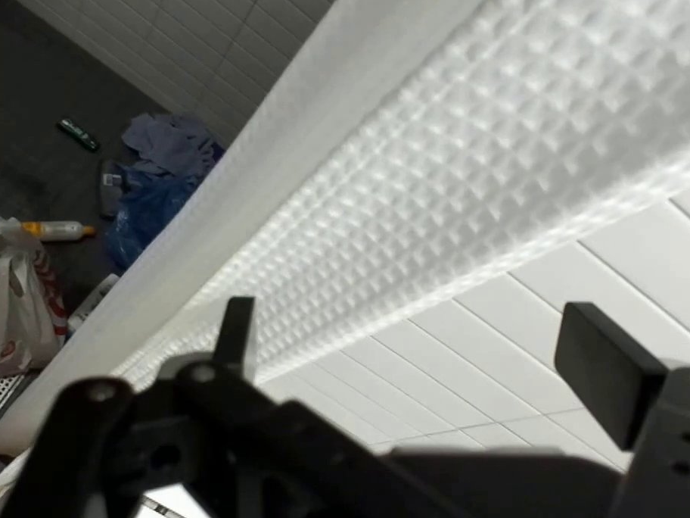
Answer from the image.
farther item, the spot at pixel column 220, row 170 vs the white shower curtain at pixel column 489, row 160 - the spot at pixel column 220, row 170
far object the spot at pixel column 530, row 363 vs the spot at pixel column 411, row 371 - the spot at pixel column 411, row 371
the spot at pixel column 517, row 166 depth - 17.0 centimeters
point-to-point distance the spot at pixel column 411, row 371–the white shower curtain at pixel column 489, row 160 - 55.0 centimeters
